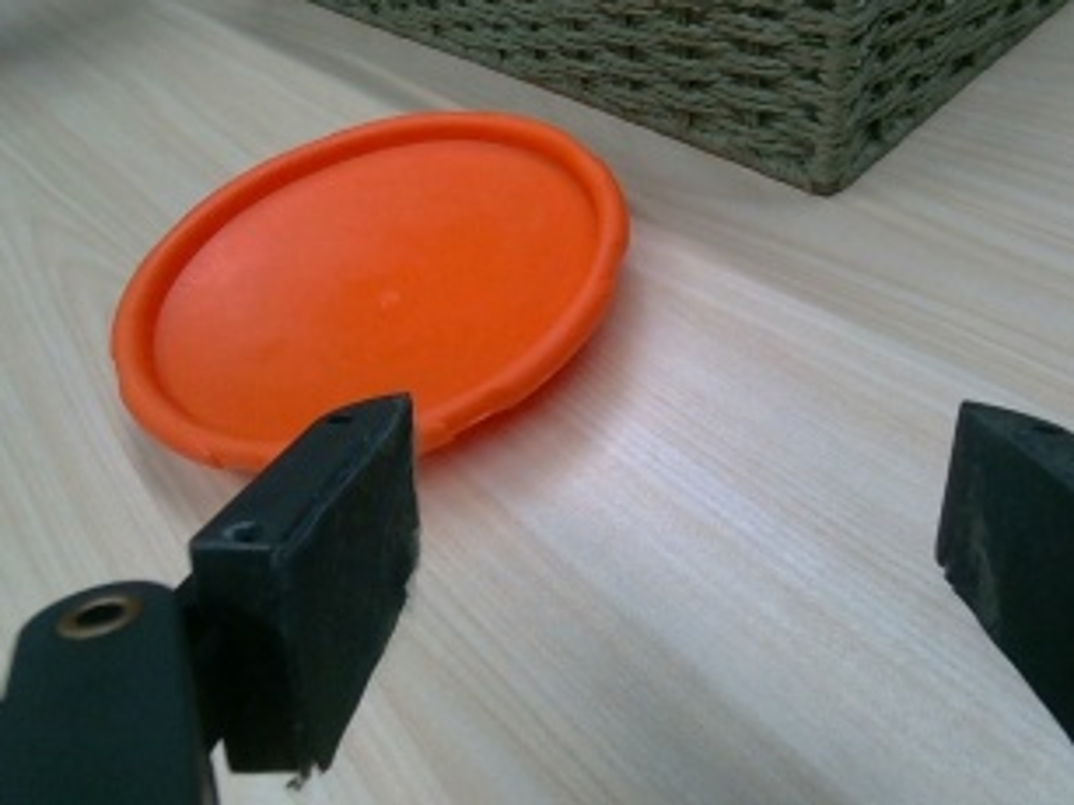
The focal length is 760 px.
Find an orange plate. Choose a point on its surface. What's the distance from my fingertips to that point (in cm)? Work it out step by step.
Where the fingertips would meet: at (664, 429), depth ≈ 11.2 cm
Orange plate: at (397, 264), depth ≈ 23.9 cm
Ahead = object depth - fingertip depth = 23.9 - 11.2 = 12.7 cm
Right of the fingertips ≈ -7.4 cm
Down from the fingertips ≈ -4.4 cm
Total distance = √(ahead² + right² + down²) = √(12.7² + (-7.4)² + (-4.4)²) = 15.3 cm
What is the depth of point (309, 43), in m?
0.38
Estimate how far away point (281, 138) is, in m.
0.32
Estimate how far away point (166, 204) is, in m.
0.30
